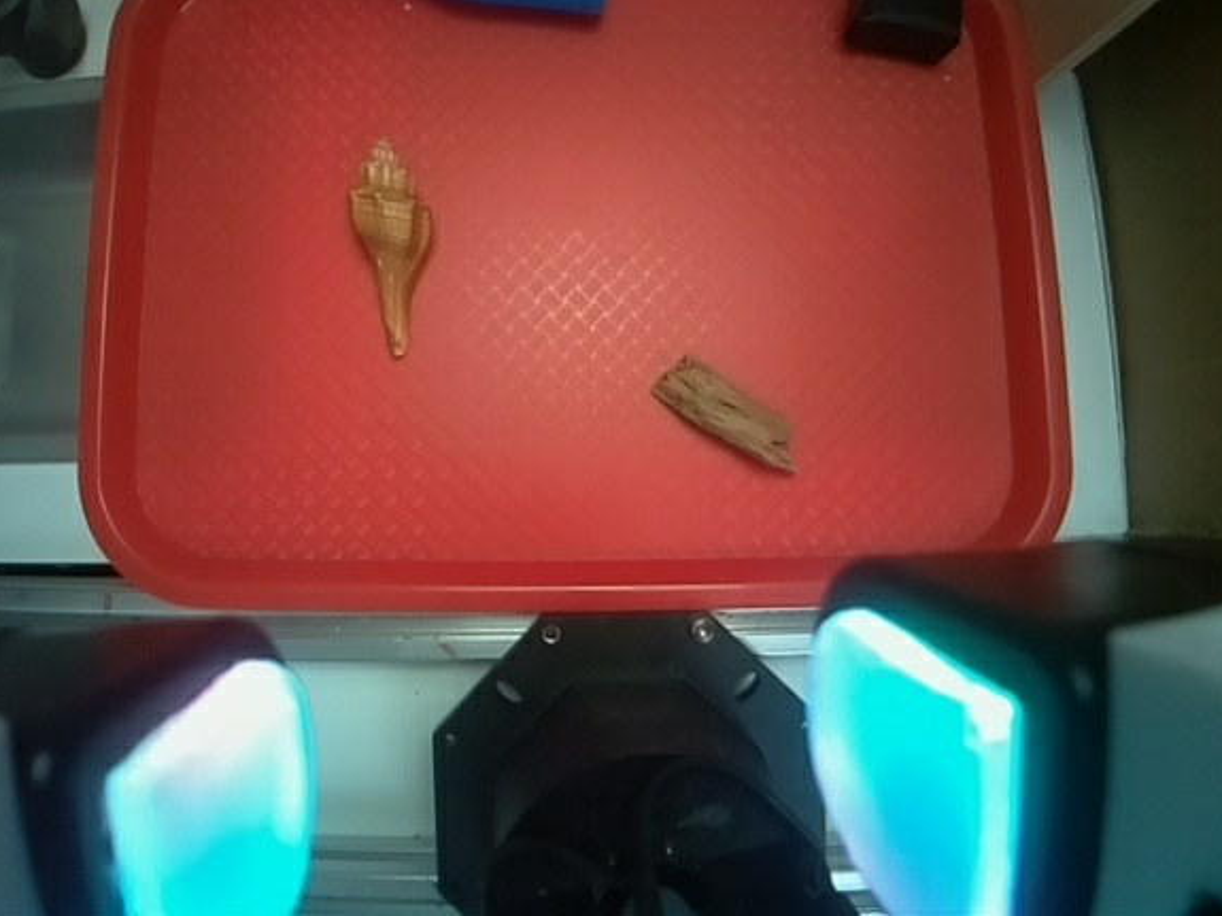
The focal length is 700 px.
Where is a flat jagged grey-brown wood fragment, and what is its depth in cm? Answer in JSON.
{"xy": [723, 417], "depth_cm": 30.2}
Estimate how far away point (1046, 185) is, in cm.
31.3
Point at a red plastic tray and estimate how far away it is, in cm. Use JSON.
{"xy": [555, 568], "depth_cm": 29.7}
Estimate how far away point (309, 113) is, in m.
0.315
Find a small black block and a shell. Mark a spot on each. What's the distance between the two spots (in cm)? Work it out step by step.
Small black block: pixel (906, 1), depth ≈ 31.1 cm
Shell: pixel (392, 234), depth ≈ 29.8 cm
Offset in the image plane ≈ 25.9 cm
Depth offset = 31.1 - 29.8 = 1.3 cm
Distance = sqrt(offset in the image plane^2 + depth offset^2) = sqrt(25.9^2 + 1.3^2) = 25.9 cm
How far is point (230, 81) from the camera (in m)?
0.316
